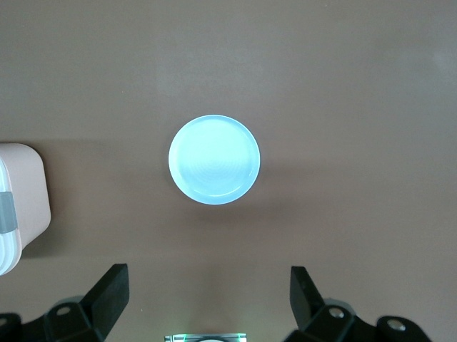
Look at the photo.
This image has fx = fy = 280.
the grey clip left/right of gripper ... Left.
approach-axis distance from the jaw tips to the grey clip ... 26.6 centimetres.
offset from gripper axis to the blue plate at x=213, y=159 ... Left 1.9 centimetres / up 3.7 centimetres.
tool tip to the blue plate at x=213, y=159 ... 41.9 centimetres.
